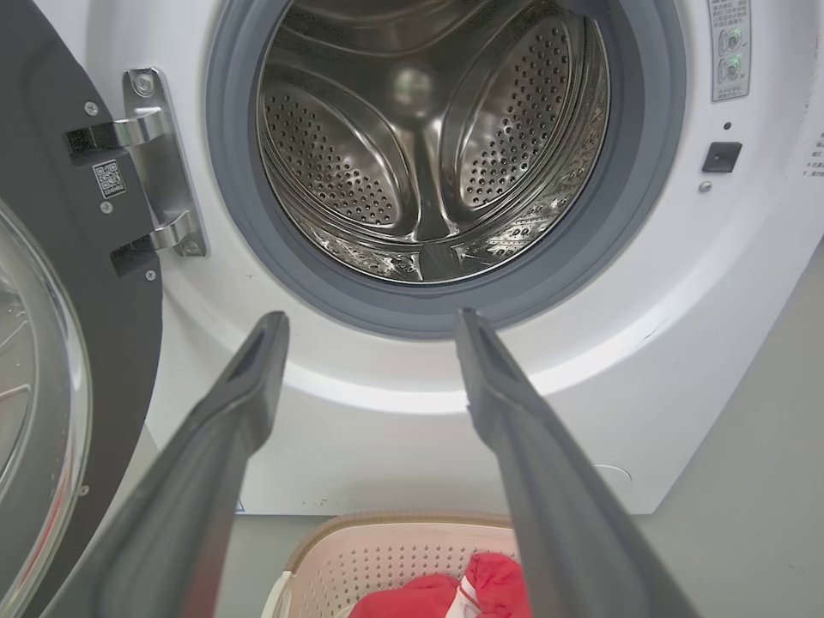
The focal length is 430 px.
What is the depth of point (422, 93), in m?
0.636
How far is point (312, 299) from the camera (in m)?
0.384
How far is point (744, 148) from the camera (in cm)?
30.1
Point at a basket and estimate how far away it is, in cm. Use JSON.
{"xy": [370, 550], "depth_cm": 44.5}
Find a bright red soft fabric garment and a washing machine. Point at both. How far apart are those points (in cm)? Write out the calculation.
Bright red soft fabric garment: at (423, 597), depth ~ 44.3 cm
Washing machine: at (141, 198), depth ~ 28.5 cm
Offset across the image ~ 43.6 cm
Depth offset = 44.3 - 28.5 = 15.8 cm
Straight-line distance = sqrt(offset across the image**2 + depth offset**2) = sqrt(43.6**2 + 15.8**2) = 46.4 cm
